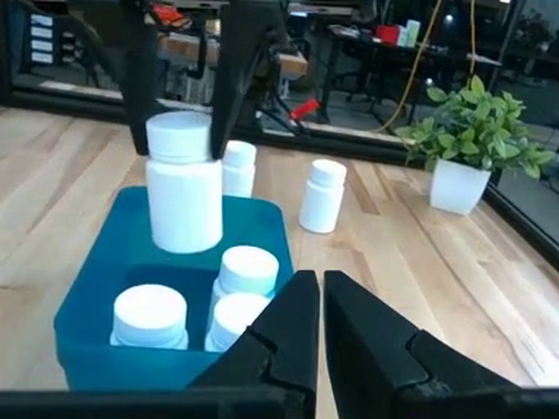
the spot at pixel <480, 102> camera range (centimetres)	54.3
the spot at pixel <419, 25> depth (from camera) (centimetres)	366.2
the spot at pixel <247, 288> distance to camera (centimetres)	23.9
the spot at pixel <387, 402> depth value (centimetres)	6.0
farthest of the spot at pixel <260, 173> and the spot at pixel <494, 29>	spot at pixel <494, 29>
